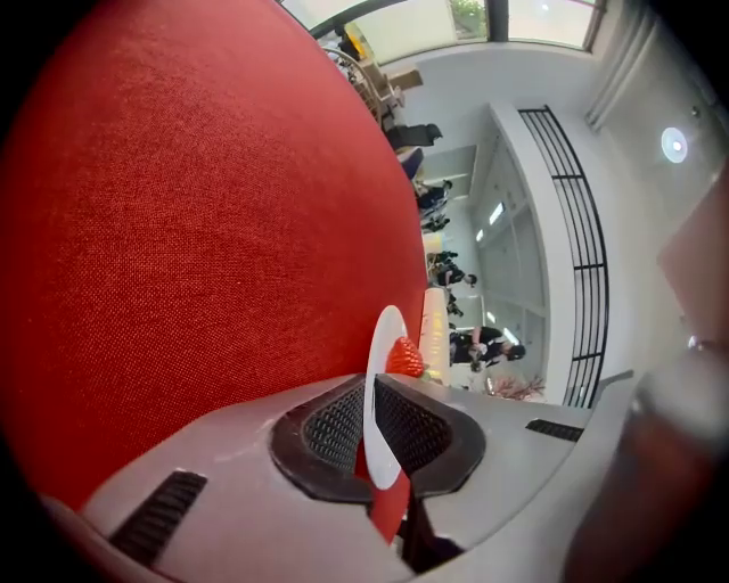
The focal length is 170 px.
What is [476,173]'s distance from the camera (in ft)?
12.872

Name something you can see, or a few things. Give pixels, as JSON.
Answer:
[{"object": "strawberry", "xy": [404, 358]}]

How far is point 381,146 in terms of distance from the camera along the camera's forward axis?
219mm

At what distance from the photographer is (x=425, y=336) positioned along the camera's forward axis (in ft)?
0.984

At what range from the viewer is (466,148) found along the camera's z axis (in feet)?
9.717

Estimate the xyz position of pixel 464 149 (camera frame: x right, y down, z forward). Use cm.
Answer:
(221.2, -325.9, 301.8)

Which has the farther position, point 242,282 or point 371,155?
point 371,155

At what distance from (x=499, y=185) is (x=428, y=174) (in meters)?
1.914

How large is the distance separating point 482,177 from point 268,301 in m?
6.187

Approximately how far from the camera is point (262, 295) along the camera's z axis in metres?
0.062

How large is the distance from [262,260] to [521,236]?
4082 mm

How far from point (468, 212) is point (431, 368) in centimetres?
630.2

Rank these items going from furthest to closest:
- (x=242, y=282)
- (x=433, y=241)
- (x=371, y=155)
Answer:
(x=433, y=241) > (x=371, y=155) > (x=242, y=282)

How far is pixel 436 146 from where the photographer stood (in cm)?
296.5

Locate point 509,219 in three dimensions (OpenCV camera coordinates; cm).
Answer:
(297.2, -150.0, 287.7)

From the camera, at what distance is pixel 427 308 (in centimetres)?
35.5

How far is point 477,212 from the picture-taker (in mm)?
4856

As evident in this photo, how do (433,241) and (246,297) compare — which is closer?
(246,297)
